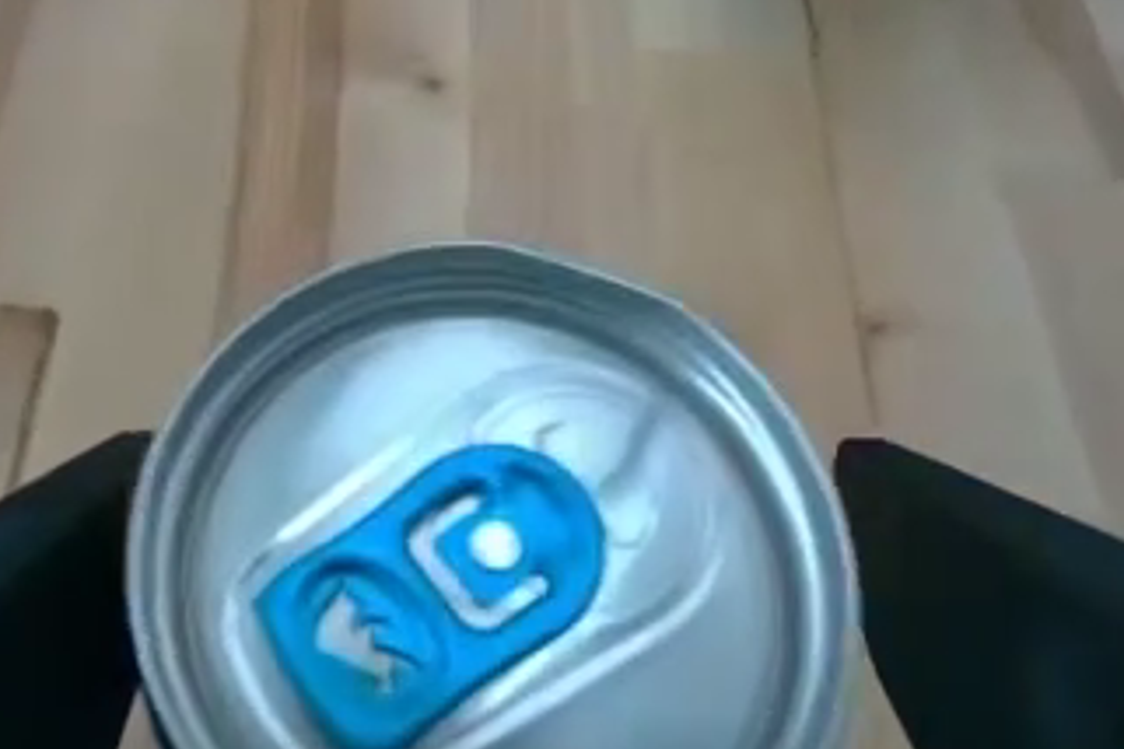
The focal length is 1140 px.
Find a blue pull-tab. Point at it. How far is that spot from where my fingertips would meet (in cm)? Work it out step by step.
Where the fingertips would meet: at (504, 485), depth ≈ 11.0 cm
Blue pull-tab: at (453, 579), depth ≈ 8.2 cm
Ahead = object depth − fingertip depth = 8.2 − 11.0 = -2.8 cm
Right of the fingertips ≈ -0.6 cm
Down from the fingertips ≈ 0.2 cm
Total distance = √(ahead² + right² + down²) = √((-2.8)² + (-0.6)² + 0.2²) = 2.9 cm
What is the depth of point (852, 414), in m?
0.24
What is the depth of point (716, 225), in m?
0.27
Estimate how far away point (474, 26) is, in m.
0.30
